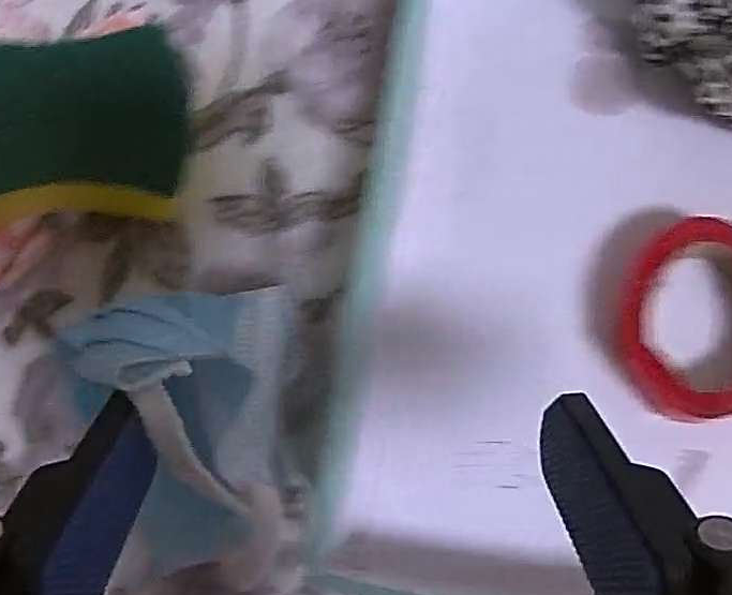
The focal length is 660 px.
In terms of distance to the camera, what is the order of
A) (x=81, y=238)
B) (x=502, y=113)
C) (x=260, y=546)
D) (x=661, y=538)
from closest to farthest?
(x=661, y=538), (x=260, y=546), (x=502, y=113), (x=81, y=238)

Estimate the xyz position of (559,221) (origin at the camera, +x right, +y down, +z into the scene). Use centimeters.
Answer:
(6.1, -2.3, 20.0)

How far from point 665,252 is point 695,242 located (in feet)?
0.035

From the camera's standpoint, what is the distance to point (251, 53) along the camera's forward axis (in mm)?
250

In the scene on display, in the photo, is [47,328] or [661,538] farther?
[47,328]

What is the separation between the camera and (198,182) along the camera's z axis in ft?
0.776

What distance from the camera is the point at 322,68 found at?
240 millimetres

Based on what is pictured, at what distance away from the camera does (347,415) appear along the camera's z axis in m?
0.174

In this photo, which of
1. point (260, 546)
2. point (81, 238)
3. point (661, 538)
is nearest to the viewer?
point (661, 538)

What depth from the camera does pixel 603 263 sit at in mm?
193

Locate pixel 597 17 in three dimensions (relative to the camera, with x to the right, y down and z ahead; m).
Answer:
(0.087, -0.101, 0.217)

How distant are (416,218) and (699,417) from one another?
0.107m

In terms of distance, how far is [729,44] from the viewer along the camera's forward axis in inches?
6.20

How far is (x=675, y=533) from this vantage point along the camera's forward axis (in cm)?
7.6

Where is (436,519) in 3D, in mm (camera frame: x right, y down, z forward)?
(21, 64, 183)

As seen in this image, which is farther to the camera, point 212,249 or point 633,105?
point 212,249

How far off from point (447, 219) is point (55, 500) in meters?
0.154

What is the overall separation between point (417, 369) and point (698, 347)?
85mm

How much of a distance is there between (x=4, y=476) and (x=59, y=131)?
13.1 cm

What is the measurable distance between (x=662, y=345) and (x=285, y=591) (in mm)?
134

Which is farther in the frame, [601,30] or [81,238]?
[81,238]

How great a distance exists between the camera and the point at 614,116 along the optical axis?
20.5 cm

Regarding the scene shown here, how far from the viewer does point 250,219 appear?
22.7 cm
